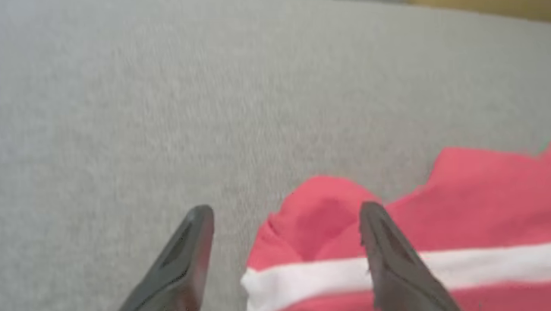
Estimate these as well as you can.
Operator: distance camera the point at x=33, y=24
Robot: 25.7 centimetres
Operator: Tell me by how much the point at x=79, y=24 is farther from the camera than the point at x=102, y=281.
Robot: 11.6 centimetres
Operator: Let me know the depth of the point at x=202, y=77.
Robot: 24.4 centimetres
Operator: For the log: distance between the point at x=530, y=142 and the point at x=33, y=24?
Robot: 35.8 centimetres
